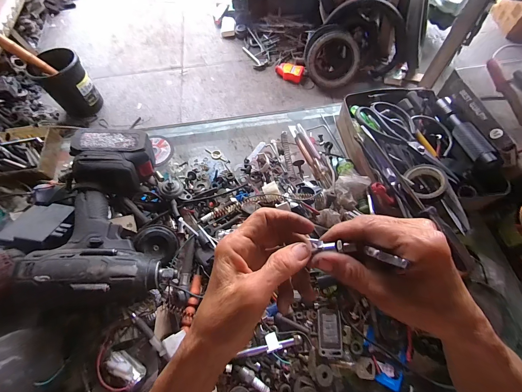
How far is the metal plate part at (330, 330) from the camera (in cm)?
35.2
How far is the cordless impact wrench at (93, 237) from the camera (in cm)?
38.0
